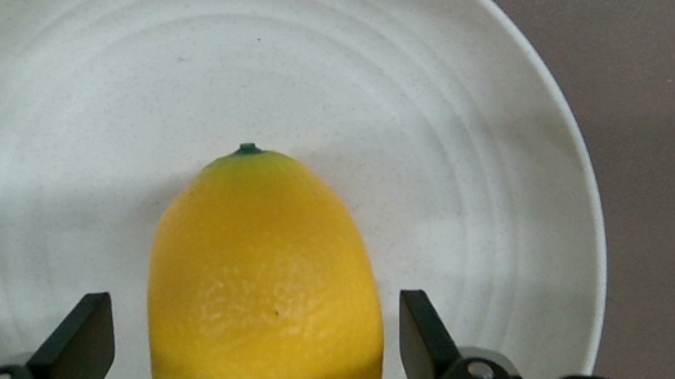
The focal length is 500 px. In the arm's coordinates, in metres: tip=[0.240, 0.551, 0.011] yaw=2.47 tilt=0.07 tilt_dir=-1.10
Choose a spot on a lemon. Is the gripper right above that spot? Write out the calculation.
Lemon: at (267, 324)
Spot straight below the gripper: (256, 300)
Offset right in the picture ≈ 0.009 m
Offset up in the picture ≈ 0.019 m (measured parallel to the ground, though from here the point appears below the landing spot)
Picture right, in the arm's axes = (cos(yaw), sin(yaw)) = (cos(2.47), sin(2.47)) = (-0.783, 0.622)
Picture up, in the arm's axes = (-sin(yaw), cos(yaw)) = (-0.622, -0.783)
Move = offset right × picture right + offset up × picture up = 0.009 × (-0.783, 0.622) + 0.019 × (-0.622, -0.783) = (-0.019, -0.009) m
New position = tip + move = (0.240, 0.551) + (-0.019, -0.009) = (0.221, 0.542) m
Distance to move = √((-0.019)² + (-0.009)²) = 0.021 m
Lined up (within 0.02 m)? 0.021 ≥ 0.02, so no
